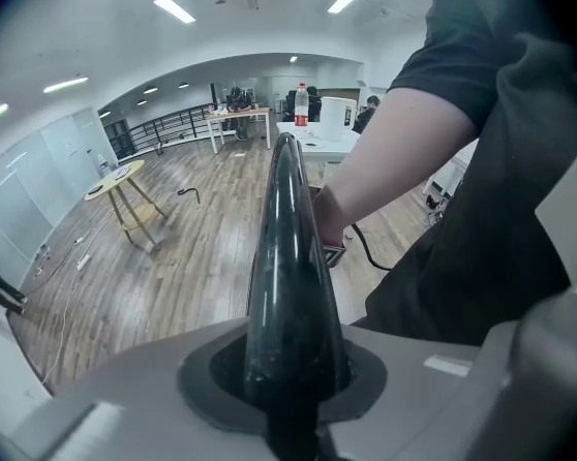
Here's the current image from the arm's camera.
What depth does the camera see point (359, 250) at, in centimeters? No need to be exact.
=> 122 cm.
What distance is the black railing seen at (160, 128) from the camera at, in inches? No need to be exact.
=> The depth is 129 in.
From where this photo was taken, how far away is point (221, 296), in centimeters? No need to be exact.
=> 95 cm from the camera.
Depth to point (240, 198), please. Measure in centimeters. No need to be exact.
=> About 172 cm.
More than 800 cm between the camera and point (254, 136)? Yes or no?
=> no
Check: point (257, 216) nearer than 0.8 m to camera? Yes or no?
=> no
